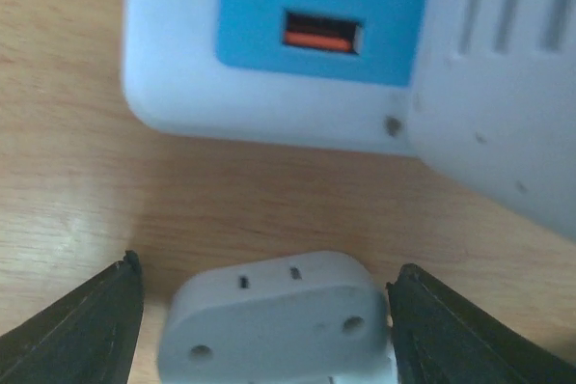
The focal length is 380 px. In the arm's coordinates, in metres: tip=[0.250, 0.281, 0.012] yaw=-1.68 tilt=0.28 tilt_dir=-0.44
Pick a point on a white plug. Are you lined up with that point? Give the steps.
White plug: at (298, 318)
Going straight down, the gripper lands at: (266, 284)
Gap right in the image ≈ 0.007 m
Gap up in the image ≈ -0.004 m
Image right, in the arm's axes = (cos(yaw), sin(yaw)) = (cos(-1.68), sin(-1.68)) = (-0.109, -0.994)
Image up, in the arm's axes = (-sin(yaw), cos(yaw)) = (0.994, -0.109)
Move = gap right · image right + gap up · image up = 0.007 · (-0.109, -0.994) + (-0.004) · (0.994, -0.109) = (-0.005, -0.007) m
Goal = tip + move = (0.250, 0.281) + (-0.005, -0.007) = (0.245, 0.274) m
Length of the move = √((-0.005)² + (-0.007)²) = 0.009 m
Lined up (within 0.02 m)? 0.009 < 0.02, so yes
